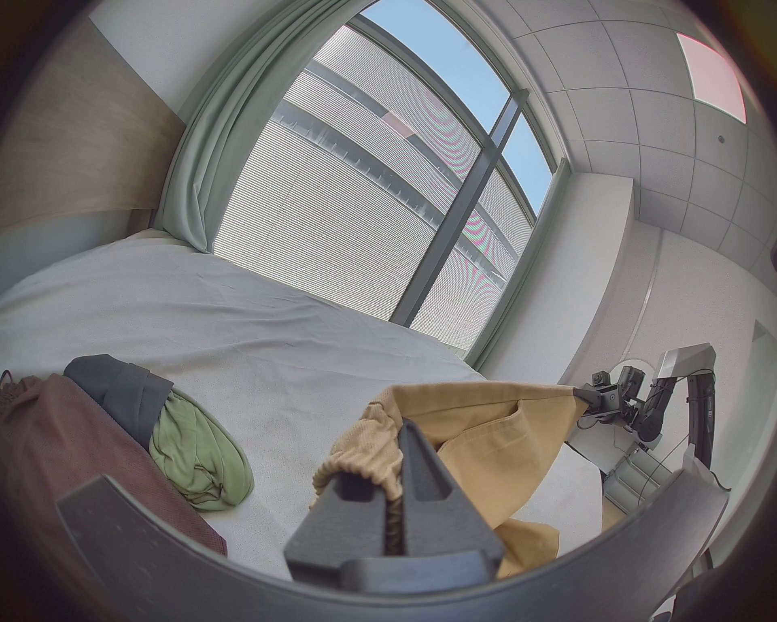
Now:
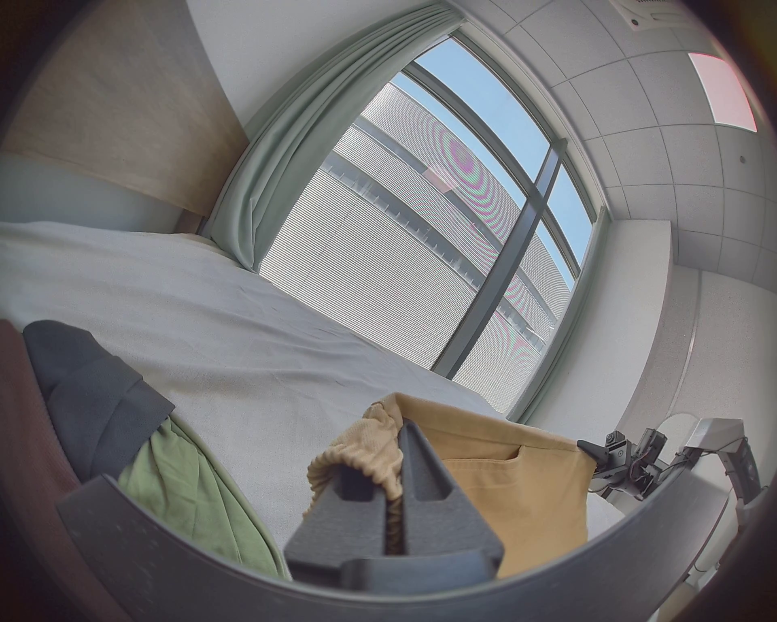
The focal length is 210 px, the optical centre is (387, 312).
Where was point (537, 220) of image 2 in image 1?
[490, 168]
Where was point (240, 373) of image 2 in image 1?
[211, 351]
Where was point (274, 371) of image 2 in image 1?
[235, 344]
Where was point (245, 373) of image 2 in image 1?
[214, 350]
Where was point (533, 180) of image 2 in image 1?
[488, 131]
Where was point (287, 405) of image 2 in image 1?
[248, 368]
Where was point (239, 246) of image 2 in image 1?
[190, 231]
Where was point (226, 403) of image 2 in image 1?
[204, 374]
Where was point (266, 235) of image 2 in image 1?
[214, 216]
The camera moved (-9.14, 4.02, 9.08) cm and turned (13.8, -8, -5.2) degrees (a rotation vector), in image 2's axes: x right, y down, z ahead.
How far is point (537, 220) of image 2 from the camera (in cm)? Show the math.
In image 1: (490, 168)
Lens distortion: too large to triangulate
Estimated depth ≈ 132.7 cm
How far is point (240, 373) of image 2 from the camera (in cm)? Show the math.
In image 1: (211, 351)
Lens distortion: too large to triangulate
Estimated depth ≈ 24.1 cm
